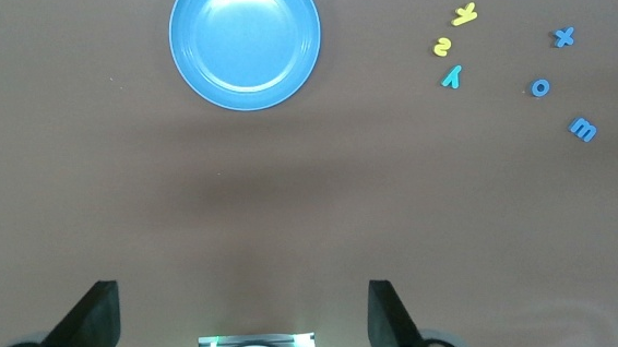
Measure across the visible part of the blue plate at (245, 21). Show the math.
Actual size ≈ 19.7 cm
Opposite edges: (169, 33), (319, 33)
Size in the image = 319 - 169 = 150 px
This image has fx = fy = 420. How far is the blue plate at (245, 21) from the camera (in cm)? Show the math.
Distance = focal length * actual size / size in the image = 420 * 19.7 / 150 = 55.2 cm
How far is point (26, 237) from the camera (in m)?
0.65
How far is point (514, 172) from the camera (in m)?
0.64
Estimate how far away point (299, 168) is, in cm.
62.9
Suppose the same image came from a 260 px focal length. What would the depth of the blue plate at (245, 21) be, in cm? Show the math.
Distance = focal length * actual size / size in the image = 260 * 19.7 / 150 = 34.1 cm
